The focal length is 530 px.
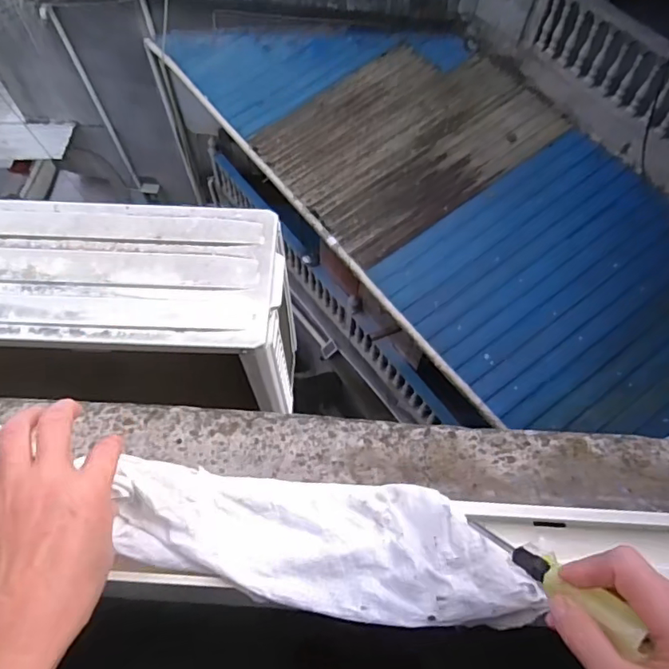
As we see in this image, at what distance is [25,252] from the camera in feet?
2.737

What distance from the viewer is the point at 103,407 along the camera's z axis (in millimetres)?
543

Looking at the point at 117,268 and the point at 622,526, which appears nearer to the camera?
the point at 622,526

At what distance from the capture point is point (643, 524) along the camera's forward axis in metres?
0.457

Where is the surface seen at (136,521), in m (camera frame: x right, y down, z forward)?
(-0.168, 0.159, 0.445)

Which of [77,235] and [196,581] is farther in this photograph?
[77,235]

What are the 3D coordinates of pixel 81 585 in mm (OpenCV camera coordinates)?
(-142, 141, 295)

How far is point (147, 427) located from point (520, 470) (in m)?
0.369

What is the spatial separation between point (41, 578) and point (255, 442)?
0.246 meters

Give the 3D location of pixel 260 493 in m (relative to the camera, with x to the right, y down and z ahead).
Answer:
(-0.065, 0.140, 0.460)

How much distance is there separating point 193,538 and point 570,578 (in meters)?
0.281

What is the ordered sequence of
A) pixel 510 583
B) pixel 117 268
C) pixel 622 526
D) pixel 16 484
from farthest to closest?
pixel 117 268
pixel 622 526
pixel 510 583
pixel 16 484

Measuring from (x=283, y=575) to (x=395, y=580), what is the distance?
8.9 centimetres

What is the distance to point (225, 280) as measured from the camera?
808mm

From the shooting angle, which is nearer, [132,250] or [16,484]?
[16,484]

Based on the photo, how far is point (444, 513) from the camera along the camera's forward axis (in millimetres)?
413

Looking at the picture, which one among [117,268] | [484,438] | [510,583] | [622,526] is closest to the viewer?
[510,583]

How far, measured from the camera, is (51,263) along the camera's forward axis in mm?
823

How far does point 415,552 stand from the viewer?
415 mm

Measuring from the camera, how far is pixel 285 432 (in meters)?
0.526

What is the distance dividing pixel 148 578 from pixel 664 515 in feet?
1.437

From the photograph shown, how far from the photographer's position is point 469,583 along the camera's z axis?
1.309ft

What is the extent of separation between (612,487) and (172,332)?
59.6cm
